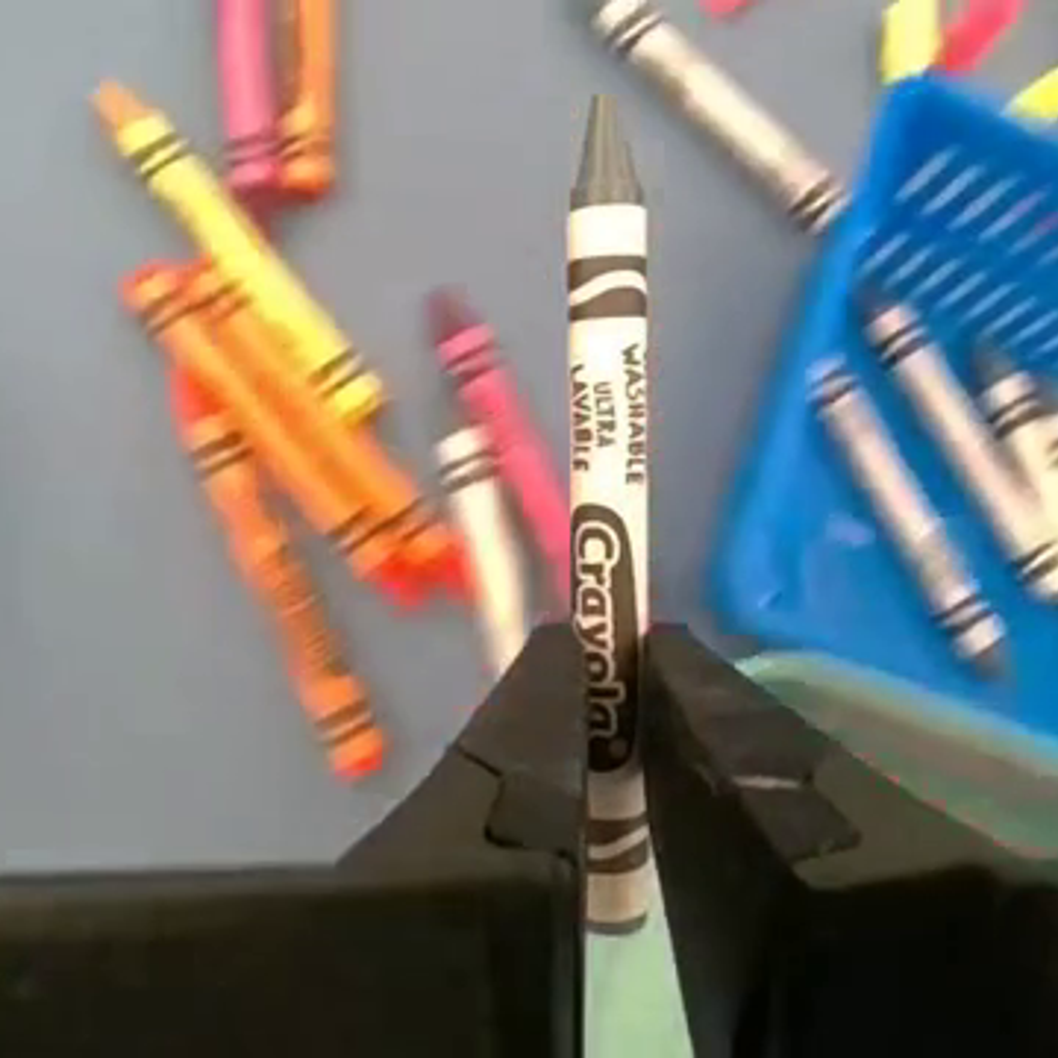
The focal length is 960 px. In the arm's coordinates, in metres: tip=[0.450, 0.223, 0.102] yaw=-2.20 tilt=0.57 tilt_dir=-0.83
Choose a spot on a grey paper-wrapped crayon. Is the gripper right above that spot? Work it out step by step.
Grey paper-wrapped crayon: at (601, 442)
Spot straight below the gripper: (507, 702)
Offset right in the image ≈ -0.003 m
Offset up in the image ≈ 0.025 m
Image right, in the arm's axes = (cos(yaw), sin(yaw)) = (cos(-2.20), sin(-2.20)) = (-0.589, -0.808)
Image up, in the arm's axes = (-sin(yaw), cos(yaw)) = (0.808, -0.589)
Move = offset right · image right + offset up · image up = -0.003 · (-0.589, -0.808) + 0.025 · (0.808, -0.589) = (0.022, -0.012) m
Target = tip + move = (0.450, 0.223) + (0.022, -0.012) = (0.472, 0.211) m
Distance to move = √(0.022² + (-0.012)²) = 0.025 m
Lined up (within 0.02 m)? 0.025 ≥ 0.02, so no
